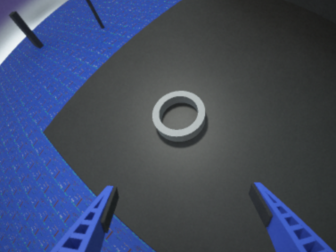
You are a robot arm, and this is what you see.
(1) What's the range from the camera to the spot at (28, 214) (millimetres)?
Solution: Approximately 1211 mm.
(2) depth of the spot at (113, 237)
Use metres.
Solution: Approximately 1.033 m.
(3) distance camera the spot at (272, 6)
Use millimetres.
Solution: Approximately 533 mm.
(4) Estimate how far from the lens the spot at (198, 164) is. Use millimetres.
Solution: Approximately 337 mm.
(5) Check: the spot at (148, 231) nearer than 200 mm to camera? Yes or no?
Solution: No.
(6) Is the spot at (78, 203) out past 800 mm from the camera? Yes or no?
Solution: Yes.
